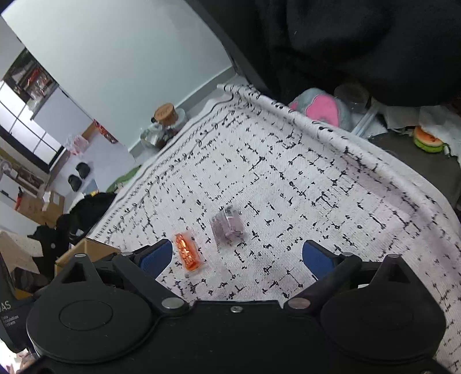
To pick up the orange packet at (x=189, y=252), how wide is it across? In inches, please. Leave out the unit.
1.0
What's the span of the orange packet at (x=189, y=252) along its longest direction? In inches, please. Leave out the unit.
2.3
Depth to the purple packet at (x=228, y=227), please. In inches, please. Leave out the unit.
10.6
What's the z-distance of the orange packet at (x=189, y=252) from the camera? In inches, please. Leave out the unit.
11.2
